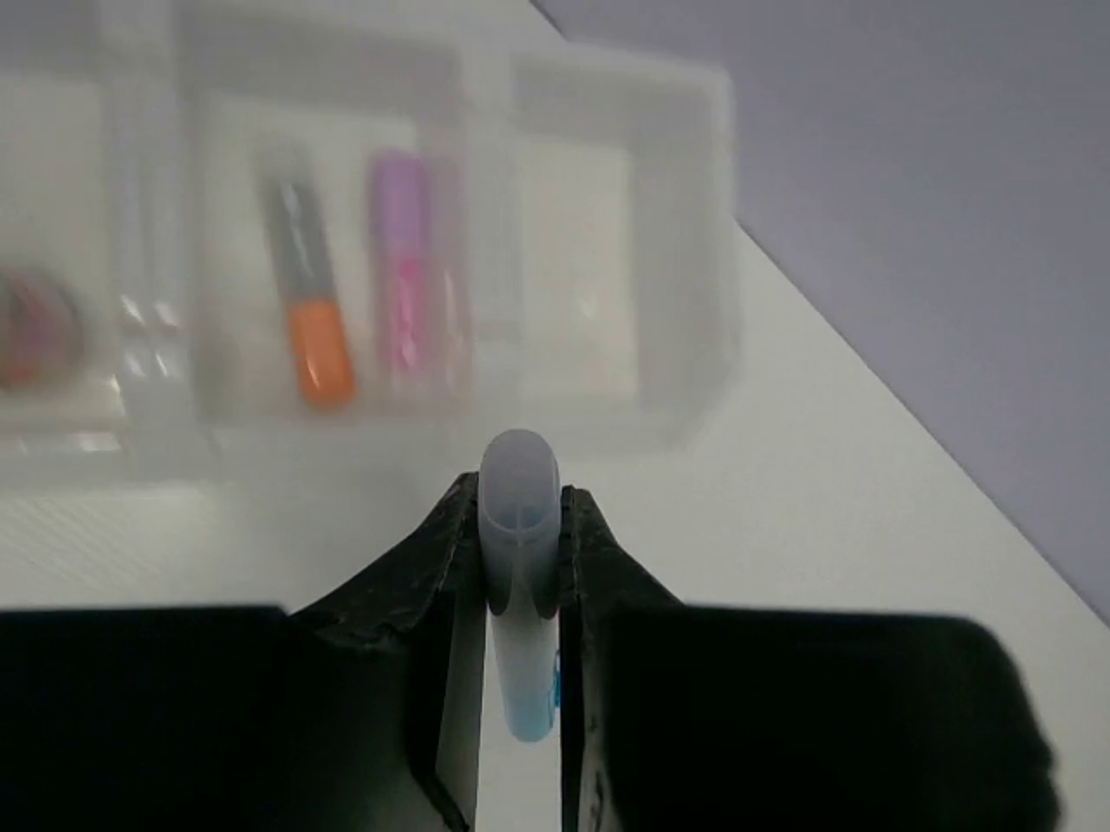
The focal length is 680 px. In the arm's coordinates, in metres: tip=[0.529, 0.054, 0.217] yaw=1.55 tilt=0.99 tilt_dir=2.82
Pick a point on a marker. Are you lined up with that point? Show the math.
Marker: pixel (517, 477)
Spot straight below the gripper: (375, 470)
Error right in the image ≈ -0.015 m (measured in the arm's xy plane; from this camera angle, the point appears right of the landing spot)
Error up in the image ≈ 0.007 m
Image right, in the arm's axes = (cos(yaw), sin(yaw)) = (cos(1.55), sin(1.55)) = (0.021, 1.000)
Image up, in the arm's axes = (-sin(yaw), cos(yaw)) = (-1.000, 0.021)
Move = error right × image right + error up × image up = -0.015 × (0.021, 1.000) + 0.007 × (-1.000, 0.021) = (-0.007, -0.015) m
Target = tip + move = (0.529, 0.054) + (-0.007, -0.015) = (0.522, 0.039) m
Distance to move = √((-0.007)² + (-0.015)²) = 0.017 m
Lined up (within 0.02 m)? 0.017 < 0.02, so yes
